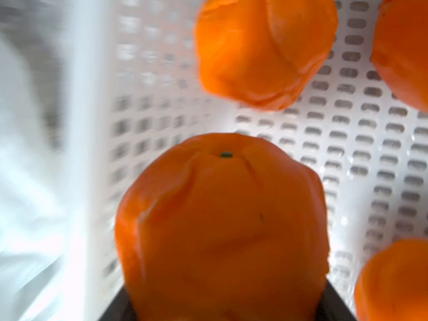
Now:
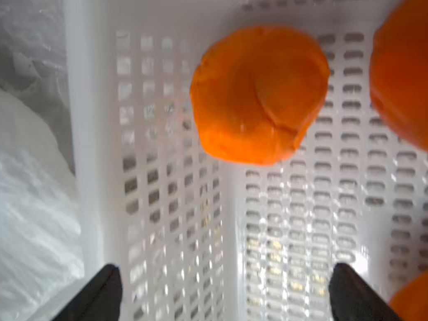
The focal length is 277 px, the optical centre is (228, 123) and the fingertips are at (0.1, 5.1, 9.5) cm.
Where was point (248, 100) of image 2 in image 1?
[258, 28]
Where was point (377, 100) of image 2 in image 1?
[379, 53]
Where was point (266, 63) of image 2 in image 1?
out of view
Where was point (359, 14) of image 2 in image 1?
out of view
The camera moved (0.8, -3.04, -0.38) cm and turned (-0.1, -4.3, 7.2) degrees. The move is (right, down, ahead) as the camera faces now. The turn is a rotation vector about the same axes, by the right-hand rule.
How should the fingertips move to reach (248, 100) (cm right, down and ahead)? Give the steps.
In image 1: (258, 28)
Lens distortion: small
Corrected for the turn = (258, 28) rotated by (0.1, 4.3, -7.2) degrees = (267, 22)
Disparity in y = 22 - 100 = -78 px
Pixels from centre = 22 - 123 = -101 px
Depth = (focal length × move down - pixels from centre × move ahead) / disparity = (277 × (-3.04) - (-101) × (-0.38)) / (-78) = (-842.08 - 38.38) / (-78) = -880.46 / (-78) = 11.3 cm
Right of the camera = (x - centre x) × depth / focal length = (248 - 228) × 11.3 / 277 = 0.8 cm
Down from the camera = (y - centre y) × depth / focal length = (100 - 123) × 11.3 / 277 = -0.9 cm
Offset = (right, down, depth) - fingertips = (0.8, -0.9, 11.3) - (0.1, 5.1, 9.5) = (0.7, -6.0, 1.8) cm
Between the fingers? no
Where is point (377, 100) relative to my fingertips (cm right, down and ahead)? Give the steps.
In image 1: (379, 53)
Lens distortion: small
Corrected for the turn = (379, 53) rotated by (0.1, 4.3, -7.2) degrees = (397, 29)
Disparity in y = 29 - 100 = -71 px
Pixels from centre = 29 - 123 = -94 px
Depth = (focal length × move down - pixels from centre × move ahead) / disparity = (277 × (-3.04) - (-94) × (-0.38)) / (-71) = (-842.08 - 35.72) / (-71) = -877.8 / (-71) = 12.4 cm
Right of the camera = (x - centre x) × depth / focal length = (377 - 228) × 12.4 / 277 = 6.7 cm
Down from the camera = (y - centre y) × depth / focal length = (100 - 123) × 12.4 / 277 = -1.0 cm
Offset = (right, down, depth) - fingertips = (6.7, -1.0, 12.4) - (0.1, 5.1, 9.5) = (6.6, -6.1, 2.9) cm
Between the fingers? no
